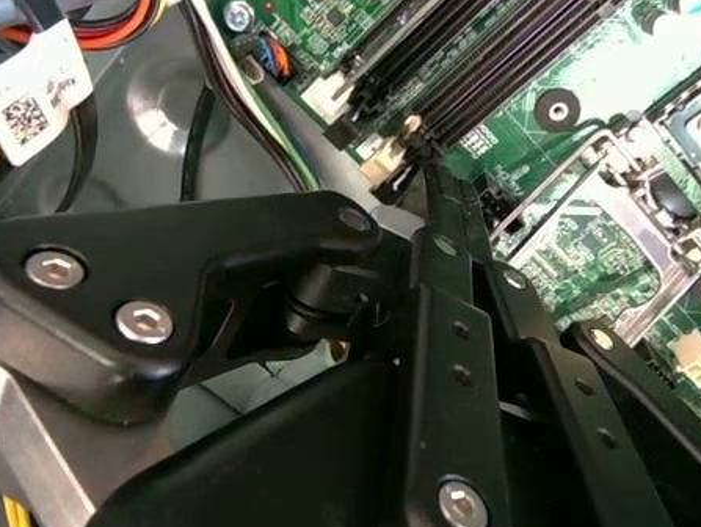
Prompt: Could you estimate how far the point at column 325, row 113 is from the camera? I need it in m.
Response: Estimated at 0.158 m.

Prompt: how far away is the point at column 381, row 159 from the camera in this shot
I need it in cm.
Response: Close to 15.4 cm.

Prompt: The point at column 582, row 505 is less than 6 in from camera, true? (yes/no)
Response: yes

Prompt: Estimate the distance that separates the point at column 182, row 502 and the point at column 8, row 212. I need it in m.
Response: Roughly 0.179 m in a straight line.

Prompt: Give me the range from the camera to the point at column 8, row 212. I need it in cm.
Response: I'd say 20.7 cm.

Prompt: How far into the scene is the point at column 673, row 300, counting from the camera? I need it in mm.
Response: Its depth is about 170 mm.

